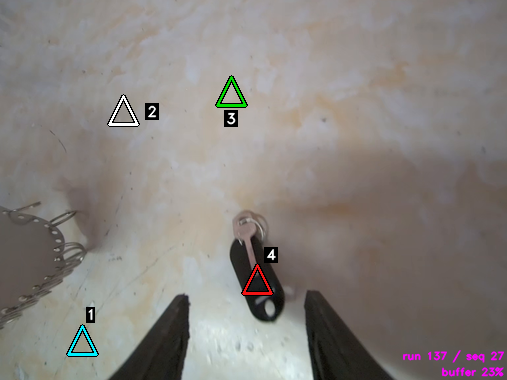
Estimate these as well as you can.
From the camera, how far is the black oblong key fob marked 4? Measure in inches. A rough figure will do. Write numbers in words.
five inches
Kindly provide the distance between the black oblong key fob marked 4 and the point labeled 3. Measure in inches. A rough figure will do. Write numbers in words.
five inches
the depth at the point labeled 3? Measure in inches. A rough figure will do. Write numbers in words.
six inches
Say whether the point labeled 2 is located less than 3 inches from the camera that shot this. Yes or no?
no
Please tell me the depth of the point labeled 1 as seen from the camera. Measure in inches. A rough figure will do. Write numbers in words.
seven inches
